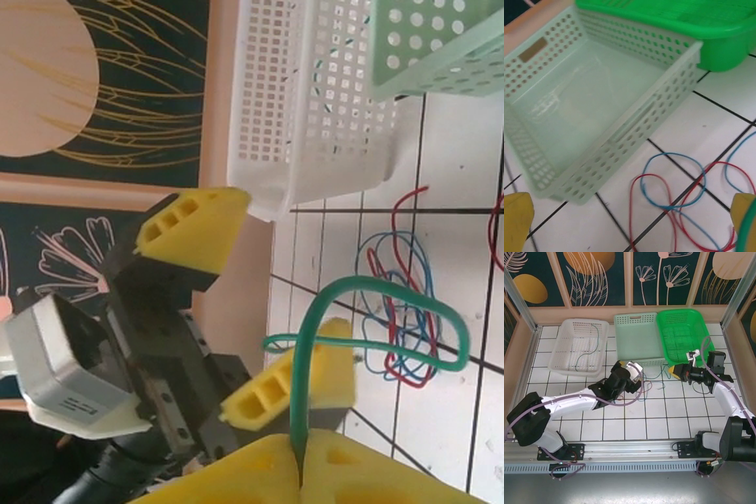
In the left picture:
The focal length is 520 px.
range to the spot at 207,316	87.3 cm
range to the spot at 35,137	80.2 cm
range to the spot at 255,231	87.7 cm
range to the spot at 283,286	74.7 cm
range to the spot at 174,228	27.2 cm
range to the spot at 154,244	27.2 cm
